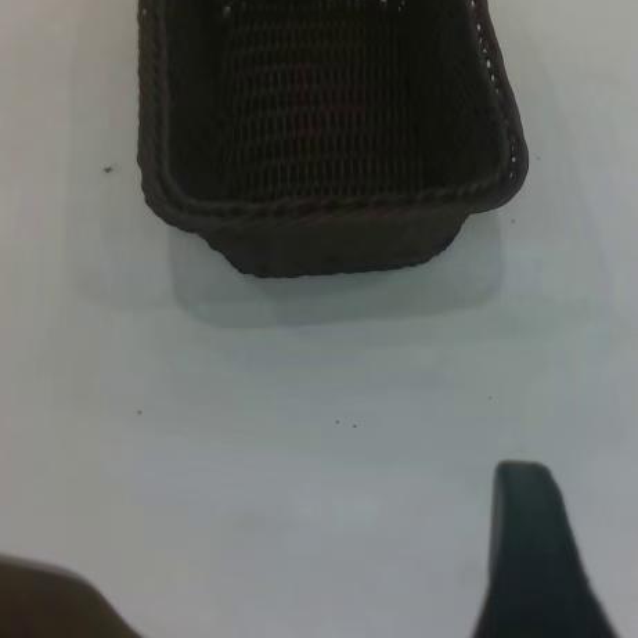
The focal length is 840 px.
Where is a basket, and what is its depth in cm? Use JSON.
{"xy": [330, 128], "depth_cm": 57.4}
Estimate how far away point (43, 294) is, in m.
0.499
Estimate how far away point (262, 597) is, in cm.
41.9
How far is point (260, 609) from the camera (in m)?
0.417
